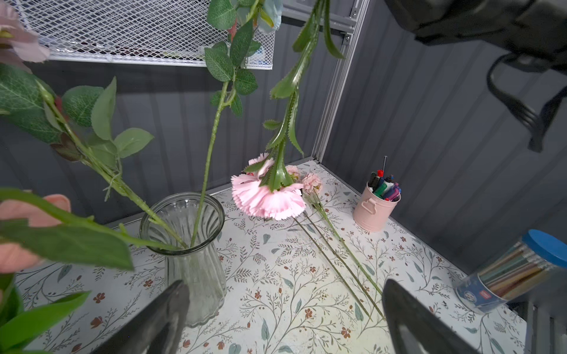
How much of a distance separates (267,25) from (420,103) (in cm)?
49.2

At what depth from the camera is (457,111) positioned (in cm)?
50.8

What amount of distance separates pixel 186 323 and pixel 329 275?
299 millimetres

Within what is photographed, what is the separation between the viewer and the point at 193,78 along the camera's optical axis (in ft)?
1.432

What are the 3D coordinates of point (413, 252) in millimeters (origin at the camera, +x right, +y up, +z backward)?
(363, -198, -554)

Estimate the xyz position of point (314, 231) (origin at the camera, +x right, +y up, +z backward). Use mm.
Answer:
(86, -143, -553)

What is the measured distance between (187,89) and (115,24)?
0.588 feet

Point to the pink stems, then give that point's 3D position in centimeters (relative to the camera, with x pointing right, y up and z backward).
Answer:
(312, 183), at (9.4, -2.2, -64.9)

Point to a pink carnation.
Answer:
(267, 199)

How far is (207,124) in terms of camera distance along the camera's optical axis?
1.670 feet

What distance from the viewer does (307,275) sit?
45.2 cm

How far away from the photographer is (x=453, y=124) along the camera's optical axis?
520mm

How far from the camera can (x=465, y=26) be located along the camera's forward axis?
88 mm

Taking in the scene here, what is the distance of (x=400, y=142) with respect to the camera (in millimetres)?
631

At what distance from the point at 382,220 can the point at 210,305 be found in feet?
1.544

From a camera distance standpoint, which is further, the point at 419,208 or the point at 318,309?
the point at 419,208

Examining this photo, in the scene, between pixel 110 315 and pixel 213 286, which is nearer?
pixel 213 286

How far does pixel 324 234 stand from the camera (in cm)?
55.0

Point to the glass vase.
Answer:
(197, 276)

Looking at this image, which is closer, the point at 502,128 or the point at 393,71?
the point at 502,128
